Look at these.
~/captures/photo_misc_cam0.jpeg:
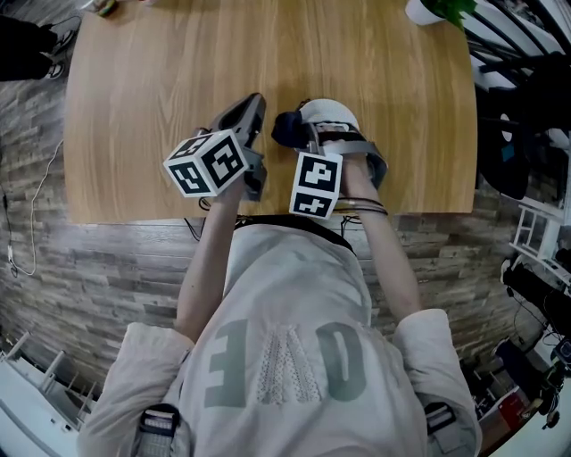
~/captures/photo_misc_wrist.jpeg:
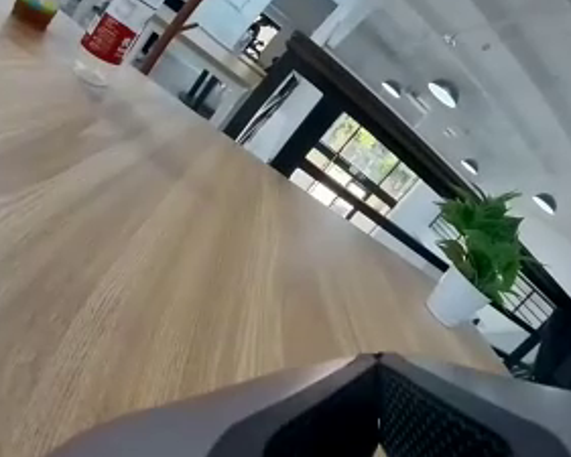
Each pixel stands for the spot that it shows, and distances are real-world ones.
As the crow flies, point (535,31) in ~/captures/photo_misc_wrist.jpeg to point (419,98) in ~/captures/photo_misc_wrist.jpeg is 346 cm.
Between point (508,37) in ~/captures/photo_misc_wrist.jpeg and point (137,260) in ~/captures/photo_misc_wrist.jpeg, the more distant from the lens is point (508,37) in ~/captures/photo_misc_wrist.jpeg.
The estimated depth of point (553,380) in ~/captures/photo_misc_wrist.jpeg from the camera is 78 cm.
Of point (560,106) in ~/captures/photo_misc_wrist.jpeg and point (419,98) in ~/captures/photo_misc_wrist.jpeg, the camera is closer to point (560,106) in ~/captures/photo_misc_wrist.jpeg.
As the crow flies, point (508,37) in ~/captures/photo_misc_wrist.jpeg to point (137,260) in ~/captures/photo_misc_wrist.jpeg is 475 cm.
